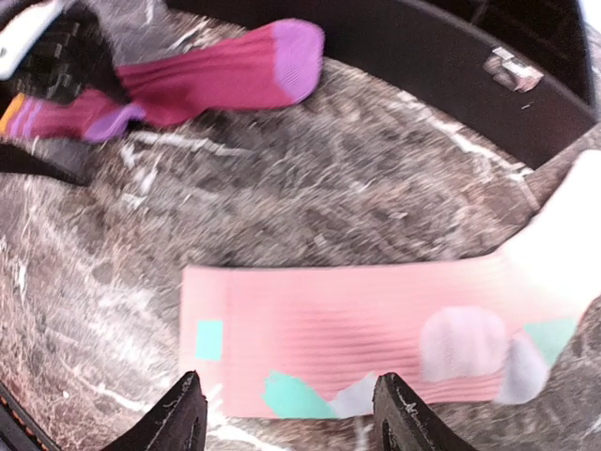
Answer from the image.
Input: Next target the sock near [266, 69]: what gripper-frame move gets the fingertips there?
Output: Left: 0.019m, up: 0.097m, forward: 0.174m.
